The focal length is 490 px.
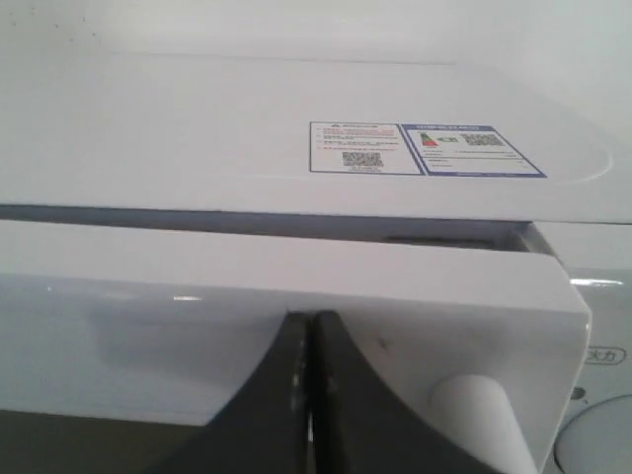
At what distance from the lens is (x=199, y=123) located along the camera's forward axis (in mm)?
250

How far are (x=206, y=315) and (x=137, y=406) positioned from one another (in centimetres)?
3.8

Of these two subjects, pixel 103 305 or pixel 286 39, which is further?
pixel 286 39

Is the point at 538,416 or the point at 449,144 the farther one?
the point at 449,144

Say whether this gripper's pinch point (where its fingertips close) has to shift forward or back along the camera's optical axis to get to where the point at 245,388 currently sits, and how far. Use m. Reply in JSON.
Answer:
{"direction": "back", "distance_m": 0.038}

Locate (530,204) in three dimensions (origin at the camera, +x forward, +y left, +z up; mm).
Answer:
(175, -77, 4)

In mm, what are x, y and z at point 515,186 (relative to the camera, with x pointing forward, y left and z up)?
(189, -78, 12)

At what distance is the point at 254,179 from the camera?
0.192 m

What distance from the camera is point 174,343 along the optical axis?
12.5 cm

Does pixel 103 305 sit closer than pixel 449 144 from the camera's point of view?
Yes

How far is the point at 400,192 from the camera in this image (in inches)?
7.21

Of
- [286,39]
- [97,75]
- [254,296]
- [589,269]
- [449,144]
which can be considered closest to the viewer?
[254,296]

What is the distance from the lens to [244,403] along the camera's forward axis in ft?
0.253

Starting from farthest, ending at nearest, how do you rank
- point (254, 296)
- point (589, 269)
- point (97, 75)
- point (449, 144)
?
point (97, 75) > point (449, 144) > point (589, 269) > point (254, 296)

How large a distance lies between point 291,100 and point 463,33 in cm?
20.7

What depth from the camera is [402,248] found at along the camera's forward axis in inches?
5.31

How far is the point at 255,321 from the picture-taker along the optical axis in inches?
4.75

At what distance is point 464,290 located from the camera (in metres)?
0.120

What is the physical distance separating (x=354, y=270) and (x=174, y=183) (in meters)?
0.091

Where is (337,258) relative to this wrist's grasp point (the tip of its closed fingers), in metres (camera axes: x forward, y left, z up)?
(0.010, -0.007, 0.021)

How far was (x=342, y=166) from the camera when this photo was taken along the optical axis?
0.205 metres

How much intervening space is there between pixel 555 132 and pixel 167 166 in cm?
19.0

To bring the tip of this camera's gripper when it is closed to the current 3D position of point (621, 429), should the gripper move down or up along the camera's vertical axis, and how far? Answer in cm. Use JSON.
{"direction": "down", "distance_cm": 3.4}

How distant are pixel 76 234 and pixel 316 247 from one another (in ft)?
0.223

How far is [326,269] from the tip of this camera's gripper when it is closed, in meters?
0.020

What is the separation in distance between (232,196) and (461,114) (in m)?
0.159

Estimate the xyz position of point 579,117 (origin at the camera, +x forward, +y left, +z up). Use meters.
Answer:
(0.276, -0.149, 0.056)
